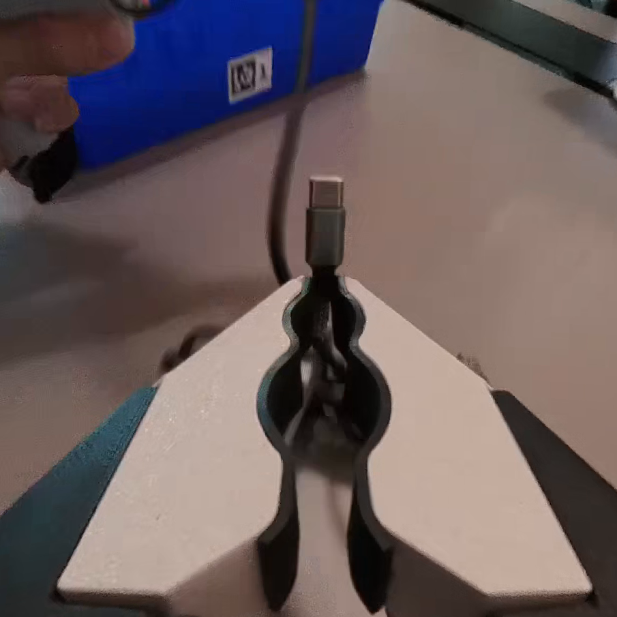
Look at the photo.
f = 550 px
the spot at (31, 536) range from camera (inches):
2.7
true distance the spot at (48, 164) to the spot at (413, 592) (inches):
10.4
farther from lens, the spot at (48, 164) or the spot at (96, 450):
spot at (48, 164)
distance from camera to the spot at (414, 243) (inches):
13.4
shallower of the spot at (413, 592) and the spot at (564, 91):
spot at (413, 592)
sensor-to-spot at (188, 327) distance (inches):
11.2
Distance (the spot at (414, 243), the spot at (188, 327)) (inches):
5.8
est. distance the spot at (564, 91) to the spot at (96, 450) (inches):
20.8
